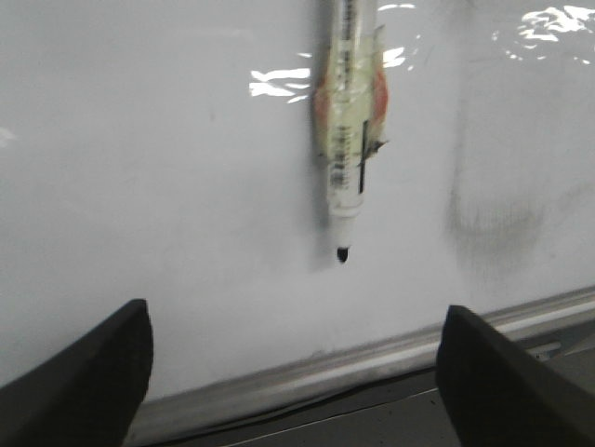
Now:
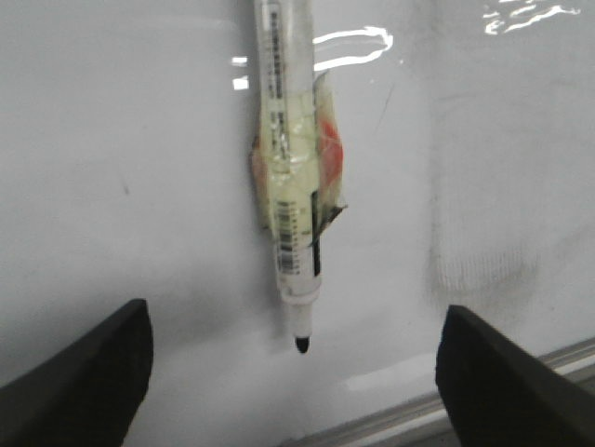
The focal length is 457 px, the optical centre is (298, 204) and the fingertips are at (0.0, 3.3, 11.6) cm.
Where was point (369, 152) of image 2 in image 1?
[408, 101]
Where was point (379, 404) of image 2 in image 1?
[399, 328]
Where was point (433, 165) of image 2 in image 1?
[460, 117]
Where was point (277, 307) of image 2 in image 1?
[324, 228]
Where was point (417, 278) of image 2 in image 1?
[439, 216]
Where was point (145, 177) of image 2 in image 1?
[228, 107]
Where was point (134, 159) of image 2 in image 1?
[221, 92]
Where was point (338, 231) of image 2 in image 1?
[377, 170]
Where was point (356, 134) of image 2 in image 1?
[399, 84]
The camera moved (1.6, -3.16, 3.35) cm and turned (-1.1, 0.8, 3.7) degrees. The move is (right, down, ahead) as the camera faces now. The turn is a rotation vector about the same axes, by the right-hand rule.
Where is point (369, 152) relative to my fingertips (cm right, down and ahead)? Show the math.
Same point in image 1: (408, 101)
Lens distortion: small
Without the rotation = (408, 101) rotated by (1.1, -0.8, -3.7) degrees = (395, 85)
Disparity in y = 85 - 152 = -67 px
Pixels from centre = 85 - 204 = -119 px
Depth = (focal length * move down - pixels from centre * move ahead) / disparity = (457 * (-3.16) - (-119) * 3.35) / (-67) = (-1444.12 - (-398.65)) / (-67) = -1045.47 / (-67) = 15.6 cm
Right of the camera = (x - centre x) * depth / focal length = (369 - 298) * 15.6 / 457 = 2.4 cm
Down from the camera = (y - centre y) * depth / focal length = (152 - 204) * 15.6 / 457 = -1.8 cm
From the fingertips = (right, down, depth) - fingertips = (2.4, -1.8, 15.6) - (0.0, 3.3, 11.6) = (2.4, -5.1, 4.0) cm
Between the fingers? no
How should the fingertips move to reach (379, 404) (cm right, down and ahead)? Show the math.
Same point in image 1: (399, 328)
Lens distortion: small
Without the rotation = (399, 328) rotated by (1.1, -0.8, -3.7) degrees = (399, 312)
Disparity in y = 312 - 404 = -92 px
Pixels from centre = 312 - 204 = 108 px
Depth = (focal length * move down - pixels from centre * move ahead) / disparity = (457 * (-3.16) - 108 * 3.35) / (-92) = (-1444.12 - 361.8) / (-92) = -1805.92 / (-92) = 19.6 cm
Right of the camera = (x - centre x) * depth / focal length = (379 - 298) * 19.6 / 457 = 3.5 cm
Down from the camera = (y - centre y) * depth / focal length = (404 - 204) * 19.6 / 457 = 8.6 cm
From the fingertips = (right, down, depth) - fingertips = (3.5, 8.6, 19.6) - (0.0, 3.3, 11.6) = (3.5, 5.3, 8.0) cm
Between the fingers? no
